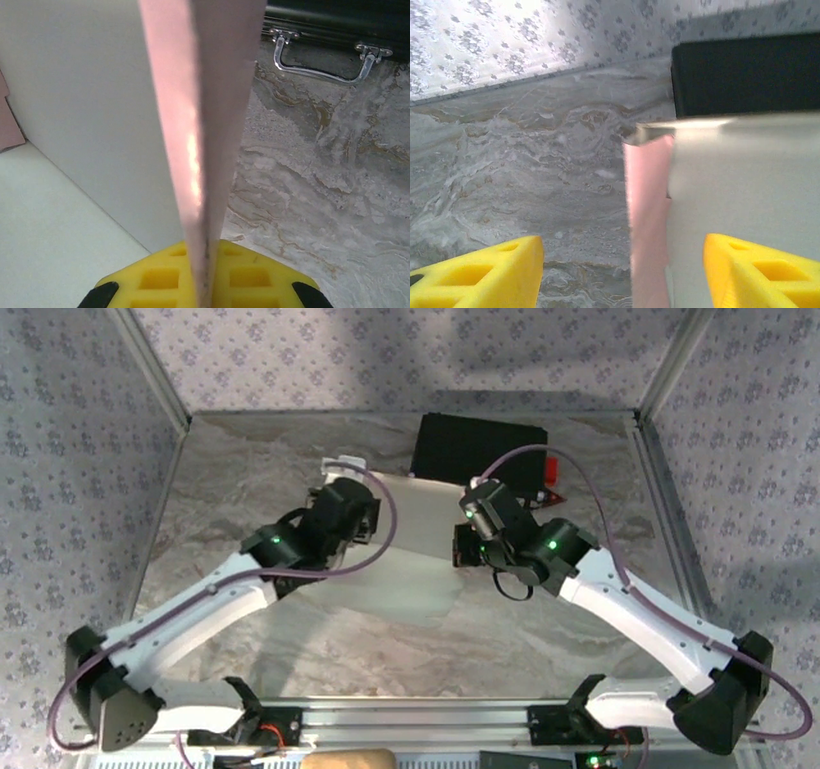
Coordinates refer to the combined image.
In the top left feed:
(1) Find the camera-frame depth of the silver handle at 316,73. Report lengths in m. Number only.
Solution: 0.31
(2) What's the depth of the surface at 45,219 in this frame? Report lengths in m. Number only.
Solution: 0.16
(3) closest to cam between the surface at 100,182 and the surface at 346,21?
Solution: surface at 100,182
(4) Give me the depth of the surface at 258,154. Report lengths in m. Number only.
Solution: 0.31
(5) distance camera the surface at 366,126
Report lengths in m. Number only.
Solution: 0.29
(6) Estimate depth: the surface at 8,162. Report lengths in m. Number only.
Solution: 0.19
